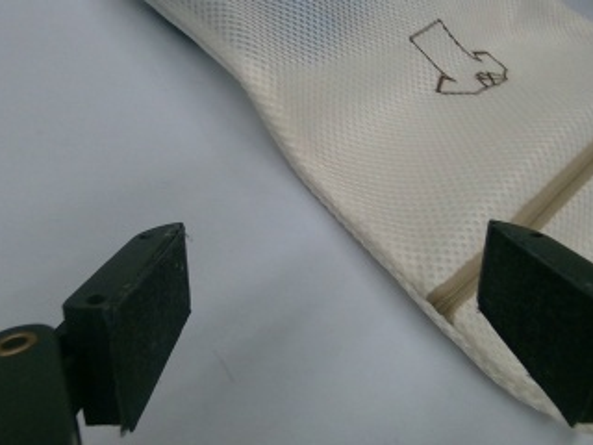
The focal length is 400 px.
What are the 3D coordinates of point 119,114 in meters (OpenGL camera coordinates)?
(-0.091, 0.056, -0.205)

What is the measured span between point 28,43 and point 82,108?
0.064m

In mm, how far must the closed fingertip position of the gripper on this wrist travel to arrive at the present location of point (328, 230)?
72

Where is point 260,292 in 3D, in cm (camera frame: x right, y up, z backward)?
(-1.5, -2.8, -16.4)

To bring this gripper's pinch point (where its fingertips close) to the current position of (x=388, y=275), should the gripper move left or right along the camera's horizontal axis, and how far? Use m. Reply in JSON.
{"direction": "right", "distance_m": 0.031}

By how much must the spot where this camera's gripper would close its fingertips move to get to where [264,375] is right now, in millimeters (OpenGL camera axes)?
(-20, -48, -33)

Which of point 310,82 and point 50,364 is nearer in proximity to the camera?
point 50,364

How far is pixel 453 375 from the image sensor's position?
156 millimetres

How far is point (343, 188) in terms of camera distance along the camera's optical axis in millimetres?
196

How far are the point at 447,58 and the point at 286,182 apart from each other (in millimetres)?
147

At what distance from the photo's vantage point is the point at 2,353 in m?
0.060

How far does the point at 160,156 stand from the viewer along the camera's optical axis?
0.194m

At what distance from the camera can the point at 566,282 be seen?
0.239ft

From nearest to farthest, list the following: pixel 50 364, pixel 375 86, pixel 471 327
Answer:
pixel 50 364 < pixel 471 327 < pixel 375 86

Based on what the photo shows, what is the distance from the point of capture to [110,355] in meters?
0.065

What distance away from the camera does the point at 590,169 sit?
0.718ft

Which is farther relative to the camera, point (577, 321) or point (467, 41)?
point (467, 41)

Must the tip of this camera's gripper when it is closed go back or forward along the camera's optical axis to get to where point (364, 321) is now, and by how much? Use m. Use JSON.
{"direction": "forward", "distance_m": 0.050}

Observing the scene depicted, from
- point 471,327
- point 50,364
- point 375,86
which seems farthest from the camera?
point 375,86

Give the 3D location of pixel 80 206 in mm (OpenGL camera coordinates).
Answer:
(-94, 7, -174)

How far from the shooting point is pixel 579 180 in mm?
214

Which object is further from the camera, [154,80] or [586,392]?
[154,80]

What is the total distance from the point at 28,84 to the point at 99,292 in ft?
0.645

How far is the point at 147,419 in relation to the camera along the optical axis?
13.4 cm

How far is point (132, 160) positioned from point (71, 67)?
7.8cm

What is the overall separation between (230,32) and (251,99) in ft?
0.128

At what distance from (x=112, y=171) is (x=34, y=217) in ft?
0.124
